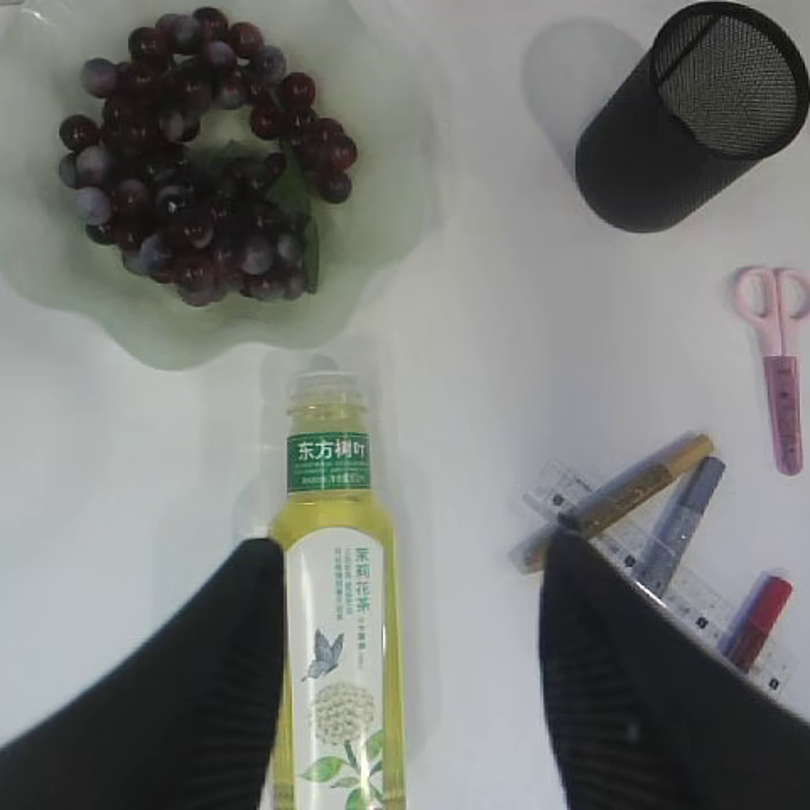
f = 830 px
how much to nudge the hand left or right for the pale green plate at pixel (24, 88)
Measure in millimetres. Use a full sentence.
Measured sideways from the fingers, the position of the pale green plate is 184mm left.
how much to nudge the hand left or right for the ruler
Measure in millimetres. Use a full sentence.
Measured sideways from the fingers, the position of the ruler is 152mm right.
how much to nudge the hand left or right for the bottle
Measure in millimetres. Use a full sentence.
Measured sideways from the fingers, the position of the bottle is 29mm left.
